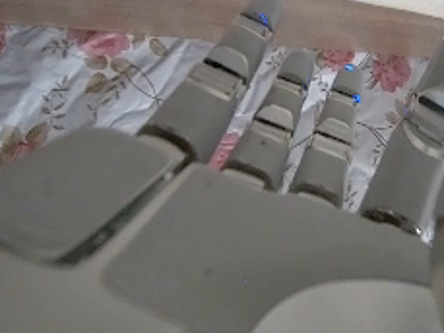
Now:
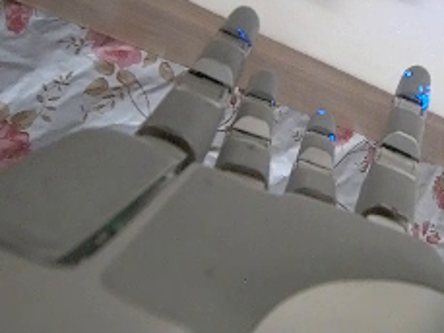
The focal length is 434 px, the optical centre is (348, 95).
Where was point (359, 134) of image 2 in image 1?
[361, 52]
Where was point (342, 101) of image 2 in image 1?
[339, 27]
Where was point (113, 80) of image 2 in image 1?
[109, 71]
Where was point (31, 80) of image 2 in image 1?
[31, 95]
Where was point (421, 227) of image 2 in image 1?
hidden
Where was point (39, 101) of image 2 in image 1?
[46, 113]
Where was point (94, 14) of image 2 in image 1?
[67, 13]
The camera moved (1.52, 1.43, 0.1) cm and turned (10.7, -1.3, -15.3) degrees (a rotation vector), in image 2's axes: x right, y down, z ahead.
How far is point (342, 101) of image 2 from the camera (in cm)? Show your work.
Match in image 1: (339, 27)
Lens distortion: small, but non-square pixels can throw off triangulation
Depth by eye ≈ 47.6 cm
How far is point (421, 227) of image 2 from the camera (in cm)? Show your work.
Match in image 1: hidden, so can't triangulate
Depth by eye ≈ 61.6 cm
